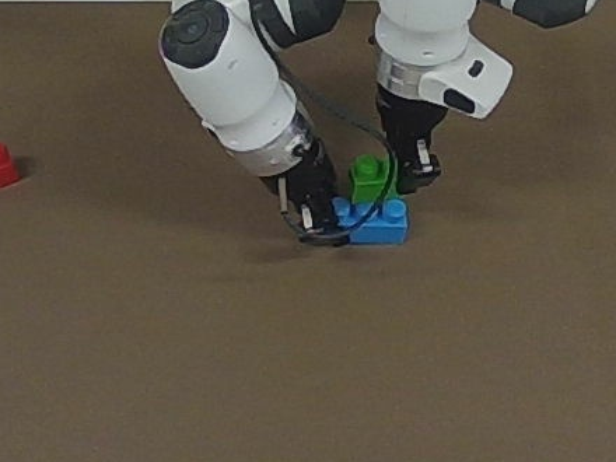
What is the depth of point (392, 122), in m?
0.861
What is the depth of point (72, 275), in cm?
97.8
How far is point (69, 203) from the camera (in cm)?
103.5
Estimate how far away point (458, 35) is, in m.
0.766
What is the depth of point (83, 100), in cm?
113.0
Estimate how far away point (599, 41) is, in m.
1.206
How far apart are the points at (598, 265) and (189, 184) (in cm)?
49.4
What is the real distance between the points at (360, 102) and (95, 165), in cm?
34.9
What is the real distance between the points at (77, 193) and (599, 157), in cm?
65.0
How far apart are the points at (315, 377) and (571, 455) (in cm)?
27.1
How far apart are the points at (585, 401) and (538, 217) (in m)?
0.229
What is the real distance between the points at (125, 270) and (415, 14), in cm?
46.1
